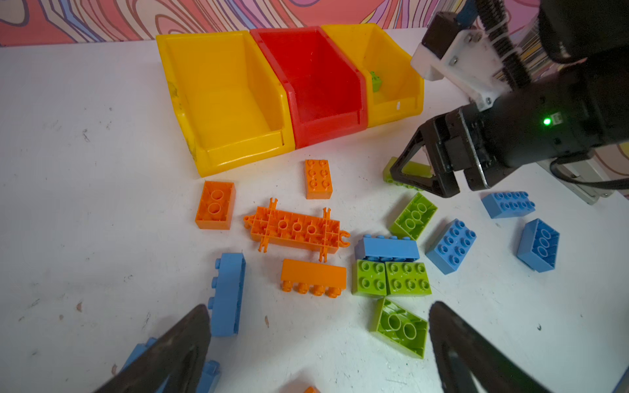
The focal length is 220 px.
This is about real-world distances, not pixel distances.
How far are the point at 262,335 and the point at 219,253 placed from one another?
0.090m

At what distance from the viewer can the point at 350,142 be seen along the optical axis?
35.7 centimetres

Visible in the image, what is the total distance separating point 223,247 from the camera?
24.2cm

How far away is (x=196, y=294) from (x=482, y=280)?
333 mm

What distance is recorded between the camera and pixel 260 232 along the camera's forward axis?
246mm

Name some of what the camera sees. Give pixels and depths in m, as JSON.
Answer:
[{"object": "blue side-lying brick", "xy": [226, 292], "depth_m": 0.194}, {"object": "upturned lime brick", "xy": [401, 328], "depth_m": 0.216}]

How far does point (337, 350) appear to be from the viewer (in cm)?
21.4

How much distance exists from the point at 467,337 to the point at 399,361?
193mm

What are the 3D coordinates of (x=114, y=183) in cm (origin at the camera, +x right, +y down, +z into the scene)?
(-23.7, -1.0, 25.7)

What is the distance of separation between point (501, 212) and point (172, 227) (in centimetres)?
43.1

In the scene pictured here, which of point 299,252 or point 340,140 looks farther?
point 340,140

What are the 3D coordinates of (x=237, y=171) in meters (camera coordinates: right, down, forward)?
(-0.105, -0.027, 0.293)

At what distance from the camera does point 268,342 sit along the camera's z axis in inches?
8.17

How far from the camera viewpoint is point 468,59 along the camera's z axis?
19.9 centimetres

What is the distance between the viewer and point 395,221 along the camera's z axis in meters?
0.273

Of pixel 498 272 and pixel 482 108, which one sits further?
pixel 498 272

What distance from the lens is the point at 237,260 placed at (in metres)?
0.209

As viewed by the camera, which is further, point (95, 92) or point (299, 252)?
point (95, 92)
